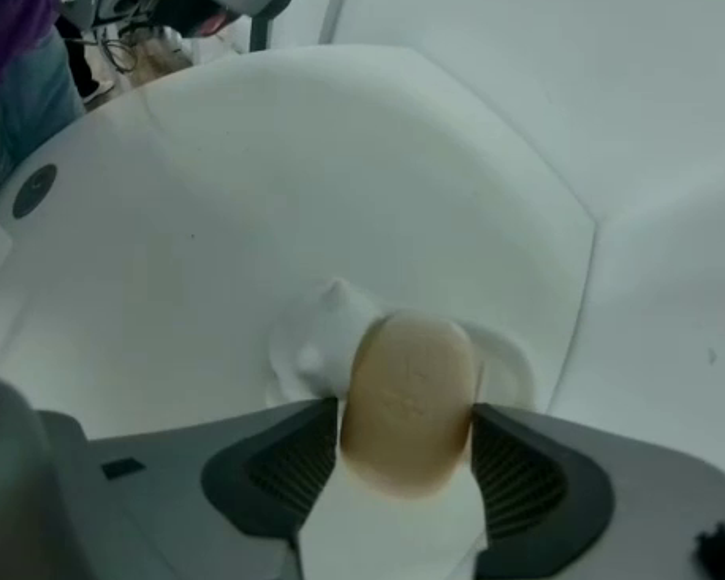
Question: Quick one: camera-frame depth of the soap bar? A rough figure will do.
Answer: 10 centimeters

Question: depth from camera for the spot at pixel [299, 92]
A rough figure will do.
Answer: 25 centimeters

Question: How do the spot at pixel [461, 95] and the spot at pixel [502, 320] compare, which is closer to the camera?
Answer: The spot at pixel [502, 320]

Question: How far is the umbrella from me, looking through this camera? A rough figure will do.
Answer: Not in this picture

